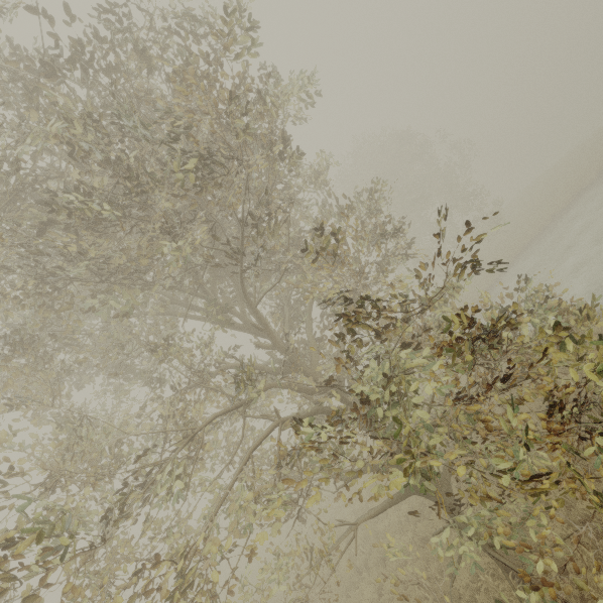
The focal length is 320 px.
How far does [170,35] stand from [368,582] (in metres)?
15.8

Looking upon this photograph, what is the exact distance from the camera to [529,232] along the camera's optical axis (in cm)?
2580

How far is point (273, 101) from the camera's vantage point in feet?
18.3

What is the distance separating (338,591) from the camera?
11.5 m

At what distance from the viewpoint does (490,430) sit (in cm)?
324

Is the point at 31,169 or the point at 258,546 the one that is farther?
the point at 258,546

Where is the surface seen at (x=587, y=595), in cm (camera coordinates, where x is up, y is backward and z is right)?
(-540, -610, 526)

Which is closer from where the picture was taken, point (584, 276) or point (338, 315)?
point (338, 315)

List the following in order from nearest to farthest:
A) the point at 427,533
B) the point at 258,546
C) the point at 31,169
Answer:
the point at 31,169, the point at 427,533, the point at 258,546

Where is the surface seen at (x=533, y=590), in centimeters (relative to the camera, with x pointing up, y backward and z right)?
(-366, -420, 295)

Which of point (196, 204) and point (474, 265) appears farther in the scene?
point (196, 204)

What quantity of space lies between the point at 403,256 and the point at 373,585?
1017cm

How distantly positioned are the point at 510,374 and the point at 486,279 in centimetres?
2638

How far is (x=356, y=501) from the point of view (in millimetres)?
15287

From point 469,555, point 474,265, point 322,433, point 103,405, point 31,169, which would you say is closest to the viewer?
point 322,433

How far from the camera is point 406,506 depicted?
12.0 meters

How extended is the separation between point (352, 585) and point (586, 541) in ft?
26.1

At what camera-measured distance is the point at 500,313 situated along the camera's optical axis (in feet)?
24.9

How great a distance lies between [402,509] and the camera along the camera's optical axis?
12091 mm

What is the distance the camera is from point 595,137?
1269 inches

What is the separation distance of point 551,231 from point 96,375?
2873 cm

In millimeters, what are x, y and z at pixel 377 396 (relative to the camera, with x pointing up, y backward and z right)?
(-1307, -4484, 1048)
